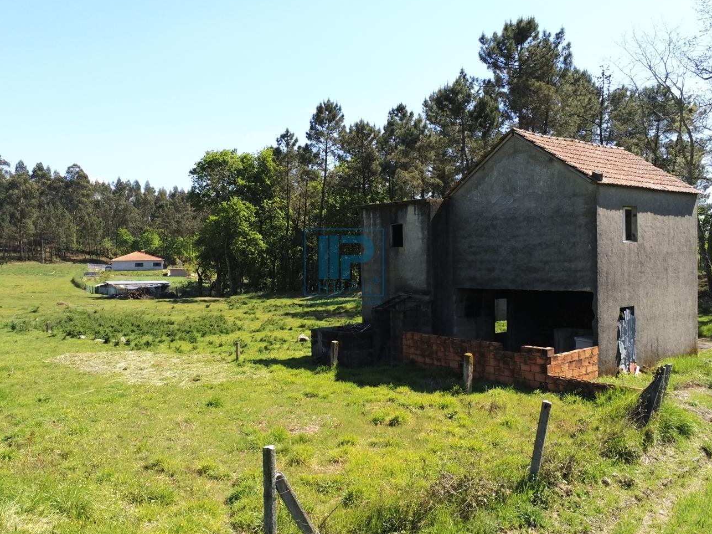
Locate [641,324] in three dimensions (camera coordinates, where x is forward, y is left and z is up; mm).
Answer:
(17128, -8993, -1803)

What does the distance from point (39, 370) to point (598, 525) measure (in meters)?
18.0

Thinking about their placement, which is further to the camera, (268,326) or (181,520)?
(268,326)

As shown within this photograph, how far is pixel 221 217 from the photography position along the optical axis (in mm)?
52589

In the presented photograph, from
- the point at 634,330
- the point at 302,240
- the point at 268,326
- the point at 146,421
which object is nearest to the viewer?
the point at 146,421

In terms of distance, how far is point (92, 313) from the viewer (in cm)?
3753

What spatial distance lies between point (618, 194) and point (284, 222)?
43.9 metres

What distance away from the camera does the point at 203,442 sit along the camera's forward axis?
36.5ft

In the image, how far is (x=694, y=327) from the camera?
1953 cm

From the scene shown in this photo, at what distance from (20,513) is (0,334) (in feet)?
84.6

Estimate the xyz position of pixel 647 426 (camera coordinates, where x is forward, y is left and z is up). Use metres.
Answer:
(10.12, -5.41, -2.97)

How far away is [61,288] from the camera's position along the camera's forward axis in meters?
62.1

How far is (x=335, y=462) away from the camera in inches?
397

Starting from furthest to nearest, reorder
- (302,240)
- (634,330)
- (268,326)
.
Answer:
(302,240), (268,326), (634,330)

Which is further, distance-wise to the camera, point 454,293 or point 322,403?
point 454,293

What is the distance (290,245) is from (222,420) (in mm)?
45806

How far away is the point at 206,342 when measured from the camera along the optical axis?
25627 millimetres

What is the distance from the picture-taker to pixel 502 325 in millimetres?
24357

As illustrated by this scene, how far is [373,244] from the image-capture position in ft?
70.4

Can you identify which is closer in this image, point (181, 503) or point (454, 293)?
point (181, 503)

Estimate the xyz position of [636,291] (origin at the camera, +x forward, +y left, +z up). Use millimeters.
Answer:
(16903, -8705, -747)

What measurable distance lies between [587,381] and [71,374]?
16.2 m

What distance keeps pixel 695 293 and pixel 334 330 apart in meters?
13.2
